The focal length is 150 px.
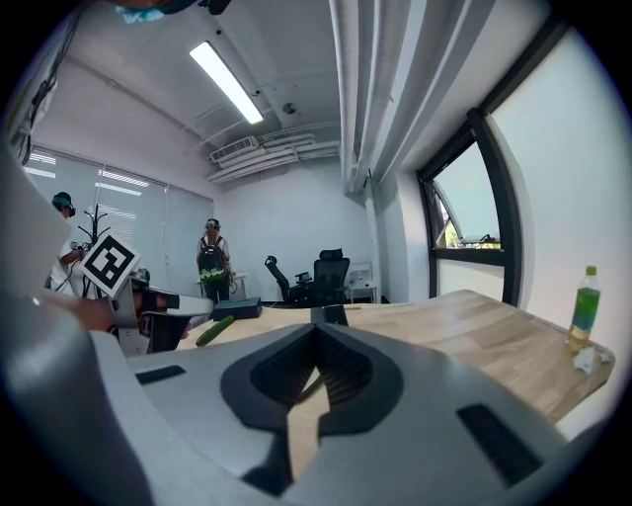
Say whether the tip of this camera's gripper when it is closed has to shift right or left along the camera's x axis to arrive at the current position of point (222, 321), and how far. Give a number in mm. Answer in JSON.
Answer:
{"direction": "left", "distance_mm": 400}

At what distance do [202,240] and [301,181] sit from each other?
1879mm

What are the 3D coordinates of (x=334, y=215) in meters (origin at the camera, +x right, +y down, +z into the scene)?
(0.309, -0.596, 2.463)

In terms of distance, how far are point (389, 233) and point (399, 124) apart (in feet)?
4.182

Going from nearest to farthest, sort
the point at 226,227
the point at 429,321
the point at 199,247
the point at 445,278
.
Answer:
the point at 429,321, the point at 445,278, the point at 199,247, the point at 226,227

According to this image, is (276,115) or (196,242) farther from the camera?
(196,242)

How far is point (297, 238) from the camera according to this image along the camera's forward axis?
2.572m

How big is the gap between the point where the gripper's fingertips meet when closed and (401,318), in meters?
0.547

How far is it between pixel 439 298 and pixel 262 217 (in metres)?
2.784

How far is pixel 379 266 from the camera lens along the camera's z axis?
195.3 cm

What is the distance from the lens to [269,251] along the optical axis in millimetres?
2665

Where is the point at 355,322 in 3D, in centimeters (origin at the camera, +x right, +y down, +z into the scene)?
(14.9, 27.3, 52.9)

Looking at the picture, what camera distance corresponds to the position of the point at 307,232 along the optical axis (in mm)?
2543

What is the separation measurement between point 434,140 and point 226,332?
5.583 feet

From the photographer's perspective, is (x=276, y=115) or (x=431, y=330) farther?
(x=276, y=115)

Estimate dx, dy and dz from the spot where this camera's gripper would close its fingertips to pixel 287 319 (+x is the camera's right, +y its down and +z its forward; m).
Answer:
(-0.117, 0.250, 0.514)

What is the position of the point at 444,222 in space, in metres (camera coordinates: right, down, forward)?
(1.295, -0.286, 1.212)

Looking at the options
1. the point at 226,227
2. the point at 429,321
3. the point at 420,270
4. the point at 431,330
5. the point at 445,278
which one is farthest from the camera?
the point at 226,227

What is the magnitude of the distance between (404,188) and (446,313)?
129.4 cm

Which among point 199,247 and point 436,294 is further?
point 199,247

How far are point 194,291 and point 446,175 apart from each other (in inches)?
148.85

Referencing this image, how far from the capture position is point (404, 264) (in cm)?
141.7

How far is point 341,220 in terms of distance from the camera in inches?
96.25

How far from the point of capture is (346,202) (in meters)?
2.426

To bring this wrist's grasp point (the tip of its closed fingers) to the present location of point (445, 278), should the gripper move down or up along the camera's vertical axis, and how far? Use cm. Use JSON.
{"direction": "down", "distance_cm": 19.5}

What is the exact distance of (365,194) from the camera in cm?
200.5

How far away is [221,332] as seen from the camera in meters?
0.510
